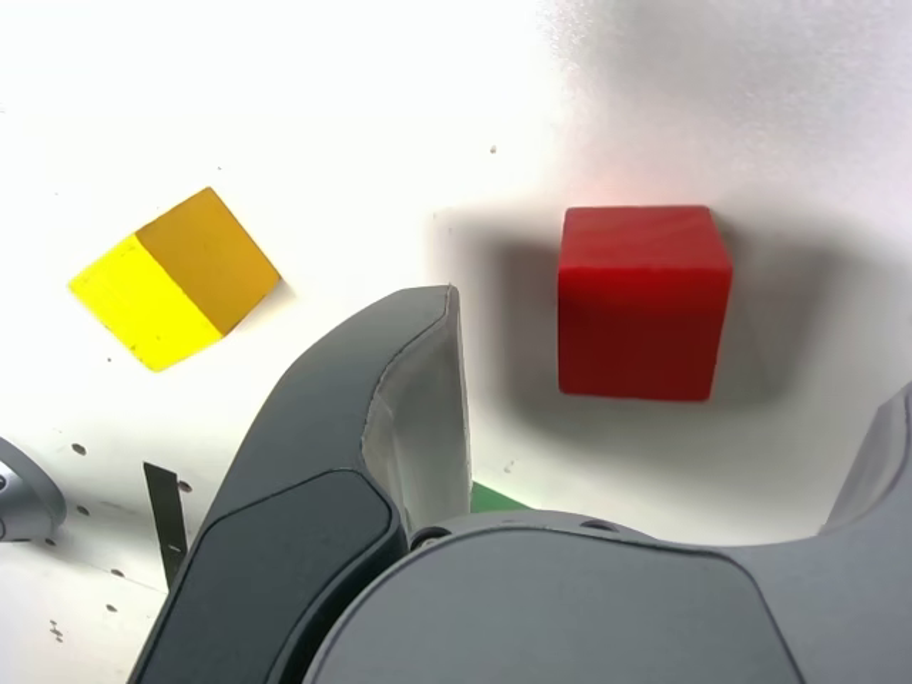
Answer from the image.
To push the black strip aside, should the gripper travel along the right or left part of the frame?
left
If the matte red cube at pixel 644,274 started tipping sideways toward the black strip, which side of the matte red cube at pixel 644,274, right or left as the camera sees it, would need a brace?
left
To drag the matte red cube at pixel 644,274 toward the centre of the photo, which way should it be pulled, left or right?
left
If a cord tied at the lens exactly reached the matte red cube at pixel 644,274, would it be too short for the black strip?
yes
